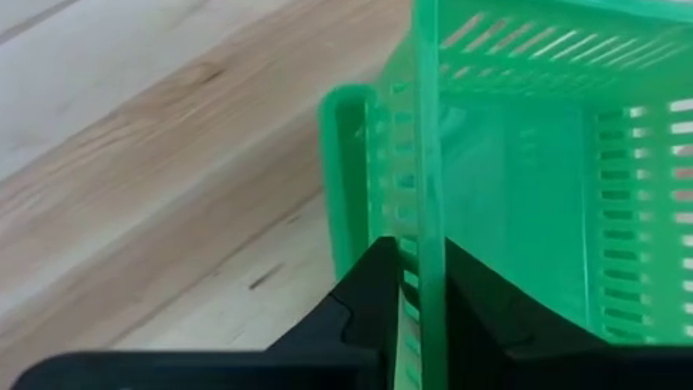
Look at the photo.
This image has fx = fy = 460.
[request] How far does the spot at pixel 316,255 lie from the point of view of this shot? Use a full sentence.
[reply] The range from the camera to the spot at pixel 316,255 is 21.5cm.
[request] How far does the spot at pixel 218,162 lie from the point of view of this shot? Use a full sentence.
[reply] The range from the camera to the spot at pixel 218,162 is 20.4cm.
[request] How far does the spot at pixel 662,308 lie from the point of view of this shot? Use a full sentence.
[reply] The range from the camera to the spot at pixel 662,308 is 16.4cm.
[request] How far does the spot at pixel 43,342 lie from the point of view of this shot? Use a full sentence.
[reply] The range from the camera to the spot at pixel 43,342 is 19.0cm.
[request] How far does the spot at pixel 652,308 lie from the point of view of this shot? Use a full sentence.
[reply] The range from the camera to the spot at pixel 652,308 is 16.7cm.
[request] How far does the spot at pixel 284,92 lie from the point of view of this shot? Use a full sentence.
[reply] The range from the camera to the spot at pixel 284,92 is 21.0cm.
